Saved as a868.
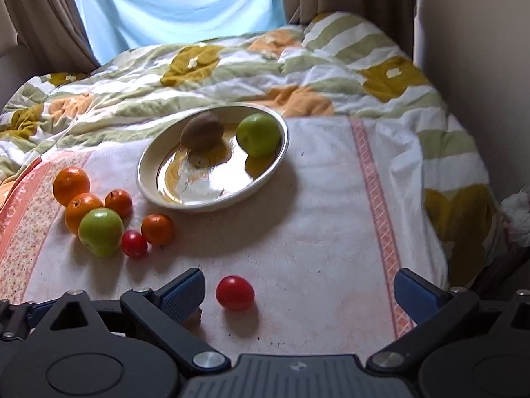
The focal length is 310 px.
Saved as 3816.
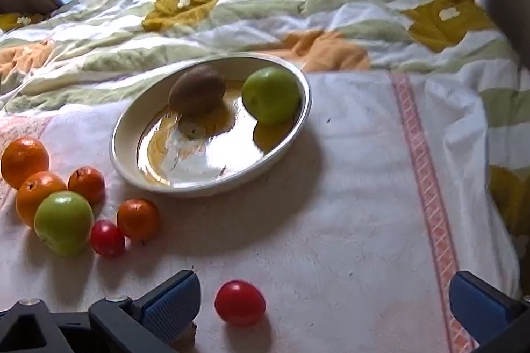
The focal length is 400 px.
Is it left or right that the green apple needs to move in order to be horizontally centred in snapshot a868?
right

